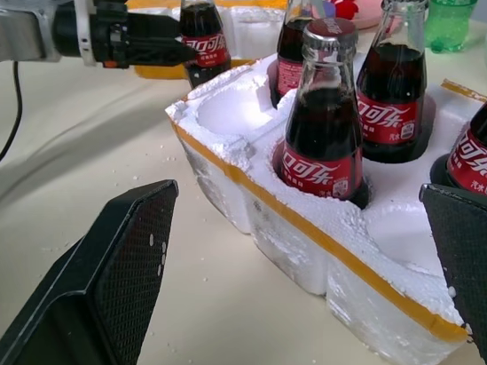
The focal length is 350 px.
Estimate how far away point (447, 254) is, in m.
0.09
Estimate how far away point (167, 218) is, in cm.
9.3
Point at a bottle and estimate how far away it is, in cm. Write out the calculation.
Pixel: (392, 77)
Opposite edges: (362, 68), (424, 71)
Size in pixels = sqrt((424 - 362)^2 + (71 - 68)^2) = 62 px
Real size ≈ 4.0 cm
Depth = focal length * real size / size in pixels = 350 * 4.0 / 62 = 22.6 cm
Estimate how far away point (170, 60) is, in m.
0.37
